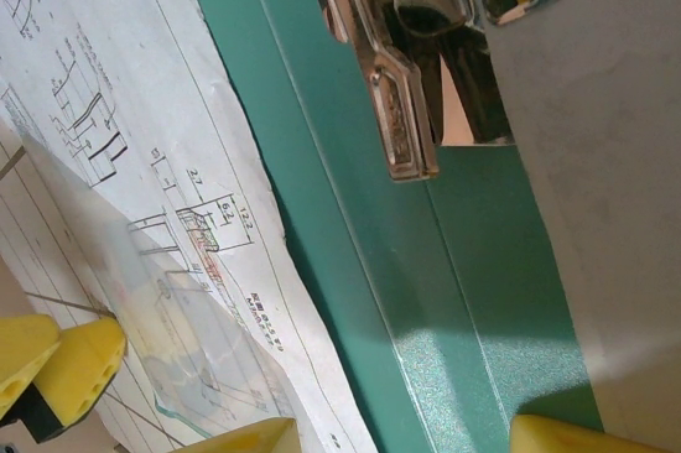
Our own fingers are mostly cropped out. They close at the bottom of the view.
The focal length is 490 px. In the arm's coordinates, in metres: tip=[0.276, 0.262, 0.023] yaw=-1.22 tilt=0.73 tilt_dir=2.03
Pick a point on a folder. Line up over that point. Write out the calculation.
Folder: pixel (483, 292)
Going straight down, the gripper lands at: (446, 402)
Gap right in the image ≈ 0.007 m
Gap up in the image ≈ 0.031 m
Image right, in the arm's axes = (cos(yaw), sin(yaw)) = (cos(-1.22), sin(-1.22)) = (0.344, -0.939)
Image up, in the arm's axes = (-sin(yaw), cos(yaw)) = (0.939, 0.344)
Move = gap right · image right + gap up · image up = 0.007 · (0.344, -0.939) + 0.031 · (0.939, 0.344) = (0.032, 0.004) m
Target = tip + move = (0.276, 0.262) + (0.032, 0.004) = (0.308, 0.266) m
Distance to move = √(0.032² + 0.004²) = 0.032 m
Lined up to begin with (within 0.02 m)? 0.032 ≥ 0.02, so no
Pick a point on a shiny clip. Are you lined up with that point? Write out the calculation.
Shiny clip: pixel (394, 94)
Going straight down, the gripper lands at: (446, 402)
Gap right in the image ≈ -0.006 m
Gap up in the image ≈ 0.062 m
Image right, in the arm's axes = (cos(yaw), sin(yaw)) = (cos(-1.22), sin(-1.22)) = (0.344, -0.939)
Image up, in the arm's axes = (-sin(yaw), cos(yaw)) = (0.939, 0.344)
Move = gap right · image right + gap up · image up = -0.006 · (0.344, -0.939) + 0.062 · (0.939, 0.344) = (0.056, 0.027) m
Target = tip + move = (0.276, 0.262) + (0.056, 0.027) = (0.332, 0.289) m
Distance to move = √(0.056² + 0.027²) = 0.062 m
Lined up (within 0.02 m)? 0.062 ≥ 0.02, so no
